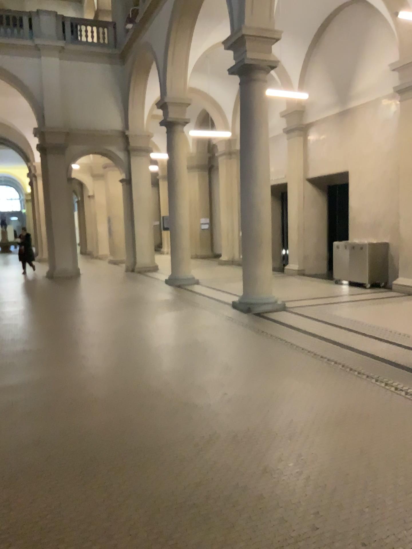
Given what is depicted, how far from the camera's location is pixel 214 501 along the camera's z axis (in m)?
2.62

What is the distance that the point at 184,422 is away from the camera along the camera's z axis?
367 cm

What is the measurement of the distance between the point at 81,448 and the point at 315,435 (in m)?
1.70

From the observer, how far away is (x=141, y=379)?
4695mm

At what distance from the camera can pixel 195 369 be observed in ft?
16.3

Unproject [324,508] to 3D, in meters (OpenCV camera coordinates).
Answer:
(0.66, 1.32, 2.54)

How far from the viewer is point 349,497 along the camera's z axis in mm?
2631

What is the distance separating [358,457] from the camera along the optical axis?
307 cm

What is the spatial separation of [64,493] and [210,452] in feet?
3.21

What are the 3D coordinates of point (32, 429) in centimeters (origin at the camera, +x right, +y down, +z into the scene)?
(-137, 127, 364)

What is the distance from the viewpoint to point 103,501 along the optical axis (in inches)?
105

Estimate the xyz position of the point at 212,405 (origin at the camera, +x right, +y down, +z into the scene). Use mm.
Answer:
(64, 1188, 3996)

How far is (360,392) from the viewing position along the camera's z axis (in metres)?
4.20

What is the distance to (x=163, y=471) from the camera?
2949 mm
